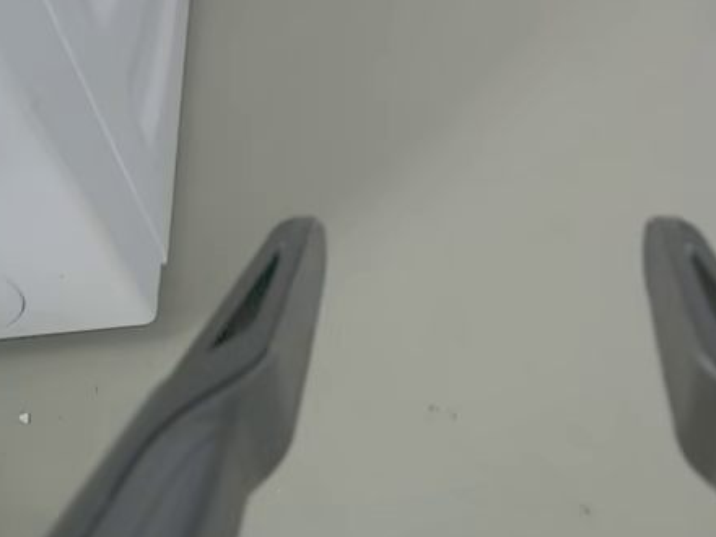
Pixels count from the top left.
In the comparison between the spot at (366, 49) and the spot at (594, 298), the closer to the camera is the spot at (594, 298).
The estimated distance from the spot at (472, 422) to the spot at (594, 298) is 11.8 centimeters.
From the look of it, the spot at (495, 173) is 57.8 centimeters from the camera.
The actual distance between the spot at (314, 153) and the spot at (366, 49) is close to 11.7 centimeters.
The spot at (547, 187) lies at a distance from the spot at (495, 173) of about 4.0 centimeters.
The camera is separated from the spot at (314, 153) by 59.7 centimeters.
